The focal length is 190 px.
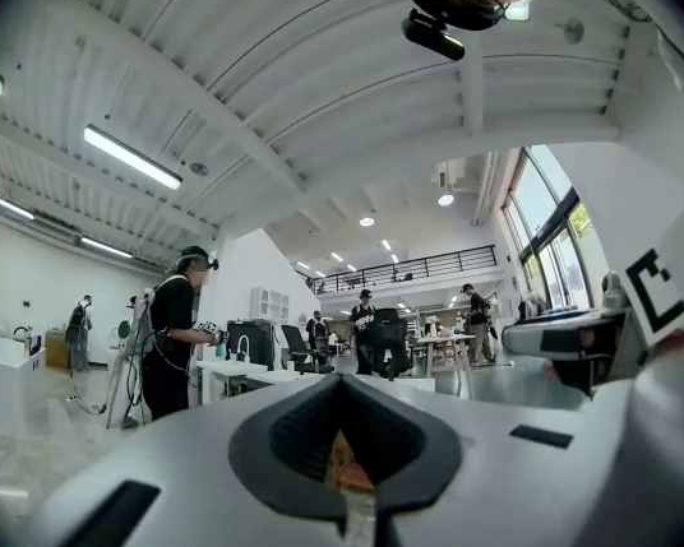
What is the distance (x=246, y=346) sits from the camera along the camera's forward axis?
2.011m

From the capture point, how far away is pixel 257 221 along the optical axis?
8.380 ft

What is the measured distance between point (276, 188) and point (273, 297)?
2.816 m

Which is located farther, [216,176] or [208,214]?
[208,214]

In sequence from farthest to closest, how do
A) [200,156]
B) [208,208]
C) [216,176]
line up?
1. [208,208]
2. [216,176]
3. [200,156]

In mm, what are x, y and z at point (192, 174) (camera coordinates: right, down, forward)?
(-1846, -1248, 1864)

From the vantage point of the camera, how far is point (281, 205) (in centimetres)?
233.6

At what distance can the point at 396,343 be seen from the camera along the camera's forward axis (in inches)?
89.45

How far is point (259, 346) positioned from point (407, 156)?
114.45 inches

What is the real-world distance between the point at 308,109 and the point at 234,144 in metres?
0.860

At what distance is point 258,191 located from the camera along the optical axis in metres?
2.345

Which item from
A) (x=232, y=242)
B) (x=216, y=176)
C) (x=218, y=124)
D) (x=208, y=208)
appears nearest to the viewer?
(x=218, y=124)

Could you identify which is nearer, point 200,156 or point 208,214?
point 200,156

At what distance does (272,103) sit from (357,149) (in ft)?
3.224

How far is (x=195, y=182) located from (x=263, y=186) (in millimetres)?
927

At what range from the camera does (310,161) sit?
1.963 m

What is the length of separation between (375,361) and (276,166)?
257.2 cm

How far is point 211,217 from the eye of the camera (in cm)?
276.0

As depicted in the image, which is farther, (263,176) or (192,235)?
(192,235)

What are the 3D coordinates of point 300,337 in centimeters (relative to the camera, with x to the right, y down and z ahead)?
(-58.0, 89.6, 257.9)

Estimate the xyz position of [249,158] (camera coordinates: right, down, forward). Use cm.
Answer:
(-102.1, -128.6, 183.7)

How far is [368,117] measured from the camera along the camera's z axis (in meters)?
1.499

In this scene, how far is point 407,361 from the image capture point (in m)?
2.202
